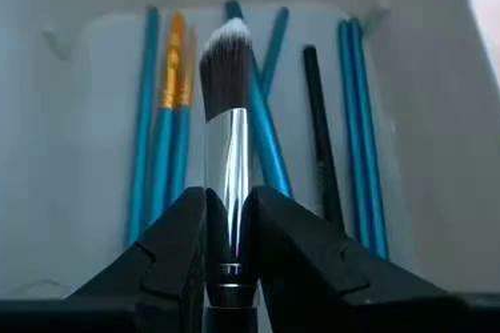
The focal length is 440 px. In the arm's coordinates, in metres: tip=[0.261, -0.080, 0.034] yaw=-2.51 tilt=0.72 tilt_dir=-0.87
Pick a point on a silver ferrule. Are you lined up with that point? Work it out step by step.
Silver ferrule: pixel (227, 133)
Going straight down, the gripper lands at: (236, 214)
Gap right in the image ≈ -0.002 m
Gap up in the image ≈ 0.018 m
Image right, in the arm's axes = (cos(yaw), sin(yaw)) = (cos(-2.51), sin(-2.51)) = (-0.807, -0.590)
Image up, in the arm's axes = (-sin(yaw), cos(yaw)) = (0.590, -0.807)
Move = gap right × image right + gap up × image up = -0.002 × (-0.807, -0.590) + 0.018 × (0.590, -0.807) = (0.012, -0.013) m
New position = tip + move = (0.261, -0.080) + (0.012, -0.013) = (0.273, -0.093) m
Length of the move = √(0.012² + (-0.013)²) = 0.018 m
Lined up (within 0.02 m)? 0.018 < 0.02, so yes
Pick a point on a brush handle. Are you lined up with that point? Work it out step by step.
Brush handle: pixel (152, 17)
Going straight down, the gripper lands at: (236, 214)
Gap right in the image ≈ -0.032 m
Gap up in the image ≈ 0.092 m
Image right, in the arm's axes = (cos(yaw), sin(yaw)) = (cos(-2.51), sin(-2.51)) = (-0.807, -0.590)
Image up, in the arm's axes = (-sin(yaw), cos(yaw)) = (0.590, -0.807)
Move = gap right × image right + gap up × image up = -0.032 × (-0.807, -0.590) + 0.092 × (0.590, -0.807) = (0.080, -0.055) m
New position = tip + move = (0.261, -0.080) + (0.080, -0.055) = (0.341, -0.135) m
Length of the move = √(0.080² + (-0.055)²) = 0.097 m
Lined up (within 0.02 m)? 0.097 ≥ 0.02, so no
